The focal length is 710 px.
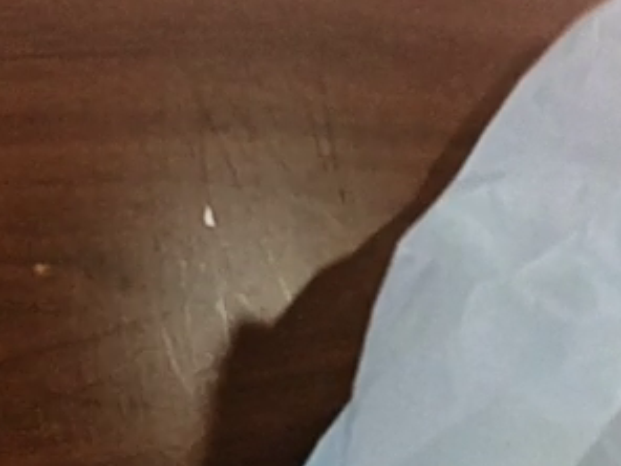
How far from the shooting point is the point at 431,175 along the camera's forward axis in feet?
0.587

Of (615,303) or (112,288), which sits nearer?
(112,288)

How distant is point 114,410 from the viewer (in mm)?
143

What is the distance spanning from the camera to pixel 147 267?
0.499 ft

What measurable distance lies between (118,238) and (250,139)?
39 millimetres

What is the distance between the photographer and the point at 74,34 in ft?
0.519

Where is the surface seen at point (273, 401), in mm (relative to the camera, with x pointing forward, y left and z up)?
(154, 9, -37)

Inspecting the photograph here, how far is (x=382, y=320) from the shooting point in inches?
6.53

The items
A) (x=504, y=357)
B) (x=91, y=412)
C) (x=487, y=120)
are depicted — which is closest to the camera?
(x=91, y=412)

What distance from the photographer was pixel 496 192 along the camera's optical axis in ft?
0.589

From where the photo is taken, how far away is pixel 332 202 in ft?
0.554

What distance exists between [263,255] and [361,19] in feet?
0.229

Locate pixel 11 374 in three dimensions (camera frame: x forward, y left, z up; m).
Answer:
(0.138, 0.063, -0.028)

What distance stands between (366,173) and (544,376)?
6.7 cm

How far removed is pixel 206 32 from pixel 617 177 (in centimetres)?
11.5

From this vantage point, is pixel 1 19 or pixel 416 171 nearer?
pixel 1 19

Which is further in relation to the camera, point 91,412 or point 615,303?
point 615,303

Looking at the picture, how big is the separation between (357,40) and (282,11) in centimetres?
2.1

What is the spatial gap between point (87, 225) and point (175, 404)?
0.141 feet

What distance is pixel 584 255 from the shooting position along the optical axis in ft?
0.567

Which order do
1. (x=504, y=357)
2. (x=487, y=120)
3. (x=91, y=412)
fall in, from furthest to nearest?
(x=487, y=120), (x=504, y=357), (x=91, y=412)

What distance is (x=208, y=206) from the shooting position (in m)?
0.159

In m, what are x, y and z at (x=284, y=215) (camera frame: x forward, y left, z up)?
(0.164, 0.006, 0.004)
